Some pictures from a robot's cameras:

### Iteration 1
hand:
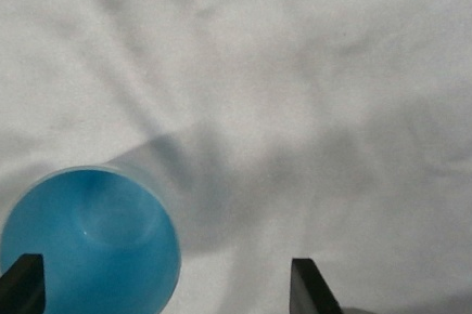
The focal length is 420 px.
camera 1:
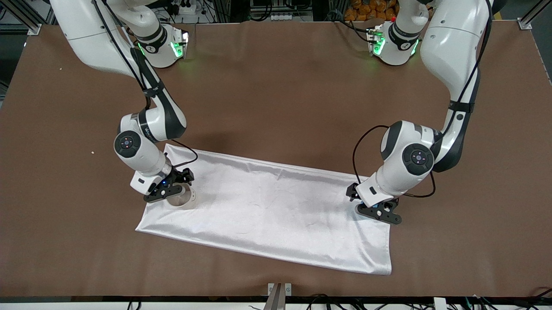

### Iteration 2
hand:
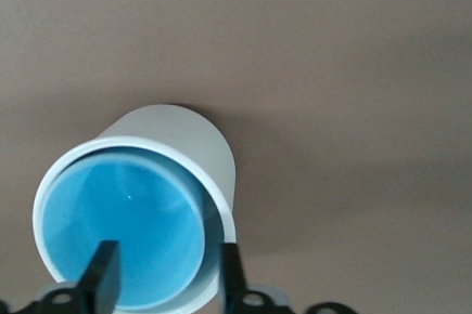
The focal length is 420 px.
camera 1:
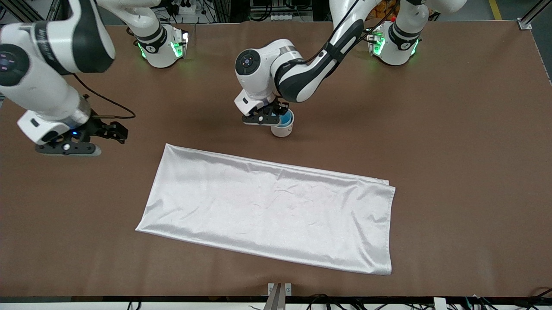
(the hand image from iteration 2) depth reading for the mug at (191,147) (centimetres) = 18
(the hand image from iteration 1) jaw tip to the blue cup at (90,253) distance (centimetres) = 10
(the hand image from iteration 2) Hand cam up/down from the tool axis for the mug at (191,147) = up
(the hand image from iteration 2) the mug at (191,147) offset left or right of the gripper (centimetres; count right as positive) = 1
